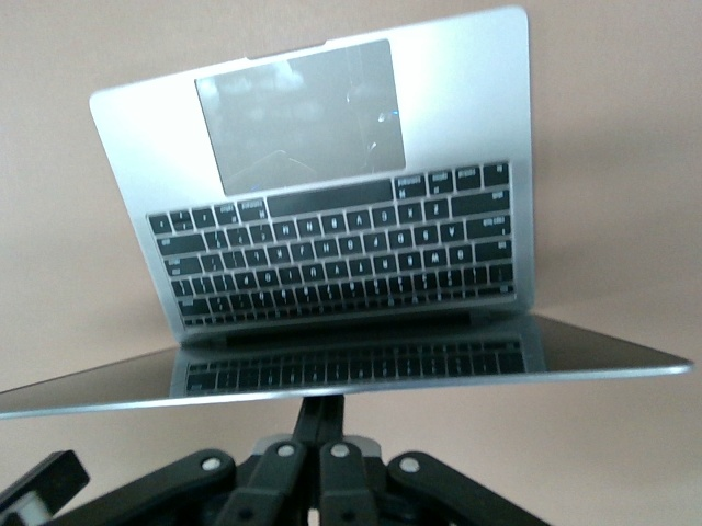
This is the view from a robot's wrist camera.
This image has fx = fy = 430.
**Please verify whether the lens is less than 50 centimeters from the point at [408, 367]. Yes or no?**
yes

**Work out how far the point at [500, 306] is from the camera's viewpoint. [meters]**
0.328 meters

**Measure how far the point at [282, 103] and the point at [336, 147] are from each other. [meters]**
0.047 meters

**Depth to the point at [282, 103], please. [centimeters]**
28.9 centimeters

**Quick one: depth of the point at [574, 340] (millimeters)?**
226 millimeters

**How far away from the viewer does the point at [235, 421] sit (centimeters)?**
40.7 centimeters

